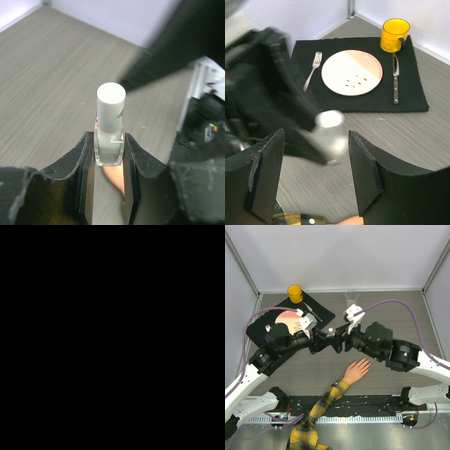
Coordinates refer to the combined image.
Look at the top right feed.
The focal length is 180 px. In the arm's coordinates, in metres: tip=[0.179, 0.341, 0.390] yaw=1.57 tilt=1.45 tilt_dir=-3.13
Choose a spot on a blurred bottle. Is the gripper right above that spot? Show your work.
Blurred bottle: pixel (331, 133)
Spot straight below the gripper: (319, 144)
Gap right in the image ≈ 0.012 m
Gap up in the image ≈ 0.005 m
Image right, in the arm's axes = (cos(yaw), sin(yaw)) = (cos(1.57), sin(1.57)) = (0.001, 1.000)
Image up, in the arm's axes = (-sin(yaw), cos(yaw)) = (-1.000, 0.001)
Move = gap right * image right + gap up * image up = 0.012 * (0.001, 1.000) + 0.005 * (-1.000, 0.001) = (-0.005, 0.012) m
Goal = tip + move = (0.179, 0.341) + (-0.005, 0.012) = (0.174, 0.353) m
Distance to move = sqrt((-0.005)^2 + 0.012^2) = 0.013 m
Lined up (within 0.02 m)? 0.013 < 0.02, so yes
